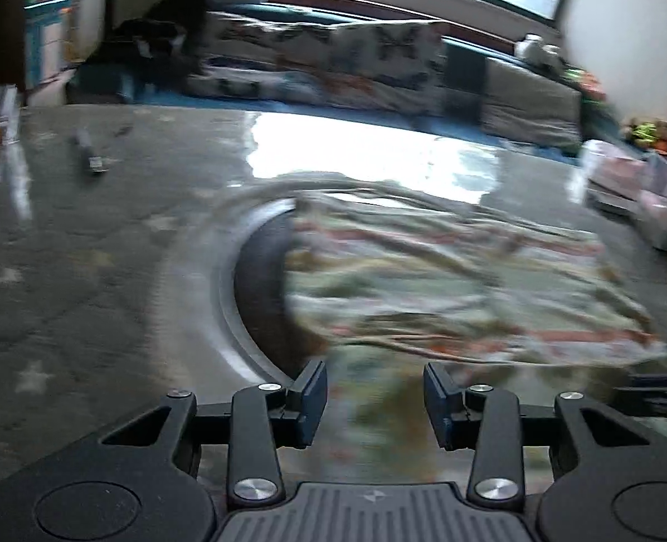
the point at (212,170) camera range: 0.40 meters
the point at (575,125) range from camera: 1.93 meters
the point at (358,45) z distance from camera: 1.69 meters
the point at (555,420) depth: 0.08 meters
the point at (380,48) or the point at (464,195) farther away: the point at (380,48)
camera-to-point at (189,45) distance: 1.58 meters
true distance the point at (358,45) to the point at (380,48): 0.11 meters
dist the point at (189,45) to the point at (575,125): 2.04 meters
